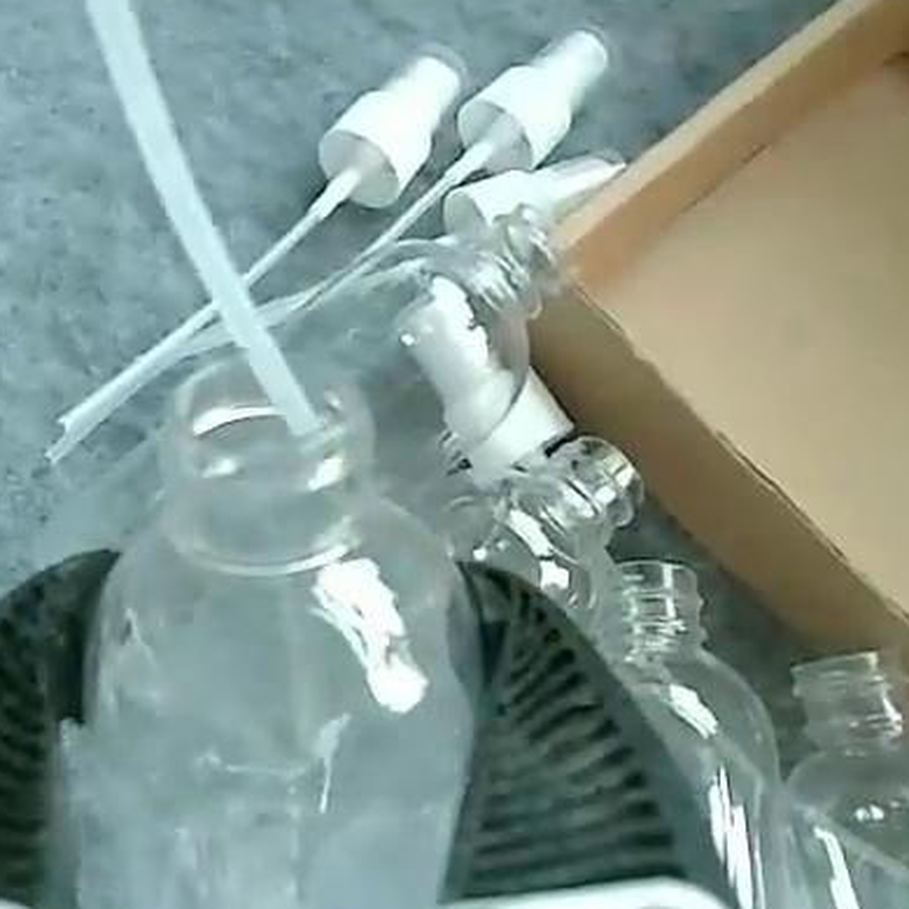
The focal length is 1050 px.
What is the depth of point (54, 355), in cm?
23.6
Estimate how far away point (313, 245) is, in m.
0.252
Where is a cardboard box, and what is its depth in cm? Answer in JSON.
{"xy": [795, 315], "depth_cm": 24.9}
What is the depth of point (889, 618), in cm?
19.2
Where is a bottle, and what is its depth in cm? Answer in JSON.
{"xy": [283, 651], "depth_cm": 11.5}
